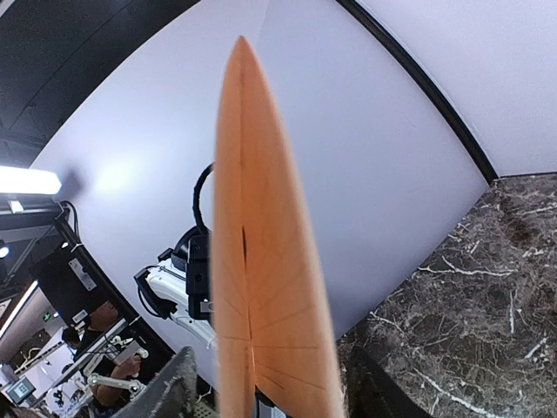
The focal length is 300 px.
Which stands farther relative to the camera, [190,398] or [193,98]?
[193,98]

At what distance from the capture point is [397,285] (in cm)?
71.6

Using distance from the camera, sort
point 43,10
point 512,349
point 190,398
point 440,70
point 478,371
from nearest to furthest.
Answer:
point 190,398, point 512,349, point 478,371, point 440,70, point 43,10

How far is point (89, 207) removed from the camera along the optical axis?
70.1cm

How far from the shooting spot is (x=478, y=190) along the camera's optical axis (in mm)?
720

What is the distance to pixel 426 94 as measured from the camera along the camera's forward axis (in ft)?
2.348

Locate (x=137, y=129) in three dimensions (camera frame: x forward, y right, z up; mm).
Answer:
(699, -341, 207)

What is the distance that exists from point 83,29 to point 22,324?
462.8cm

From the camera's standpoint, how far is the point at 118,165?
700 mm

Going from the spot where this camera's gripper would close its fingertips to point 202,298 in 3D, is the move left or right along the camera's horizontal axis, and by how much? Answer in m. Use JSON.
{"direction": "left", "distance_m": 0.057}

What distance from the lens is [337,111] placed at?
0.710 metres

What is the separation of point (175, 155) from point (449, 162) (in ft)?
2.398

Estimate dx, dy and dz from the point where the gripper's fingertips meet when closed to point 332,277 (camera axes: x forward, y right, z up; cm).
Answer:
(62.0, 15.2, -11.4)

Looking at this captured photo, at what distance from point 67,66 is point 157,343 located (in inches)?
112.41

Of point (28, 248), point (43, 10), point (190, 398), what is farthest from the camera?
point (28, 248)

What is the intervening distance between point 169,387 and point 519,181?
812 mm

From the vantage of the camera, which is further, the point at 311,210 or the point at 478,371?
the point at 311,210

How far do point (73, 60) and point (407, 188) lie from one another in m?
3.055

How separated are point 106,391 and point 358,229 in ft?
4.347

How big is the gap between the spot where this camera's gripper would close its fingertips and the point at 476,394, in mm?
377

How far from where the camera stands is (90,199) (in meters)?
0.701

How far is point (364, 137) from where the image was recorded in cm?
71.2

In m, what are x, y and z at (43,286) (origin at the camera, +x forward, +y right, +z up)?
(0.690, -0.677, -0.229)

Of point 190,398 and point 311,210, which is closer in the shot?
point 190,398

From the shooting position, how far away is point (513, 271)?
15.35 inches

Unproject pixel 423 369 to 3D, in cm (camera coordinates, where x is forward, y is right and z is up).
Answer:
(39.2, 24.8, -25.8)

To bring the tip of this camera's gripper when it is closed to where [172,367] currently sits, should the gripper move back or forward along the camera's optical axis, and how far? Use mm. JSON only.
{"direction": "back", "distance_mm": 18}
